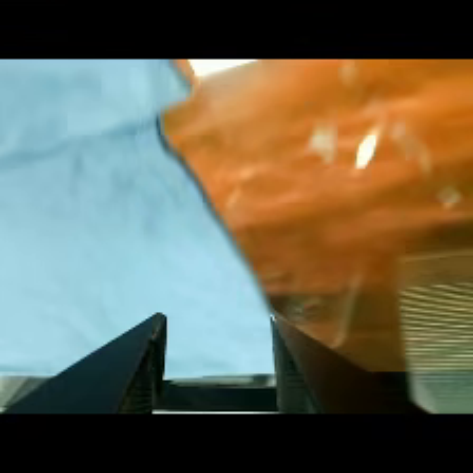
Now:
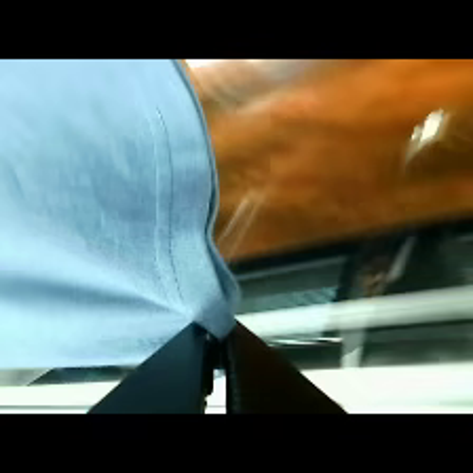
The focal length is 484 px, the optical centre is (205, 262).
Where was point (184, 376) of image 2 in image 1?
on the gripper
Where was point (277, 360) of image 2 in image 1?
on the gripper
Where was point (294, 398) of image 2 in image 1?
on the gripper
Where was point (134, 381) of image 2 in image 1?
on the gripper
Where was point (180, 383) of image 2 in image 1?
on the gripper
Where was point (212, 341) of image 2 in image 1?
on the gripper
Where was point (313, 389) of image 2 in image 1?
on the gripper
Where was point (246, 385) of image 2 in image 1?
on the gripper
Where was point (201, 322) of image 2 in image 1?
on the gripper
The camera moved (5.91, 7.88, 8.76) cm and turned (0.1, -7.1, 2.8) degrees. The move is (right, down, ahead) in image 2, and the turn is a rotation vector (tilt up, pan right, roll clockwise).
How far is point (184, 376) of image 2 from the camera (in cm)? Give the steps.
Match in image 1: it moves with the camera, so can't triangulate
Estimated depth ≈ 11.6 cm
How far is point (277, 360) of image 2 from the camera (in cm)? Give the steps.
Match in image 1: it moves with the camera, so can't triangulate
Estimated depth ≈ 12.5 cm
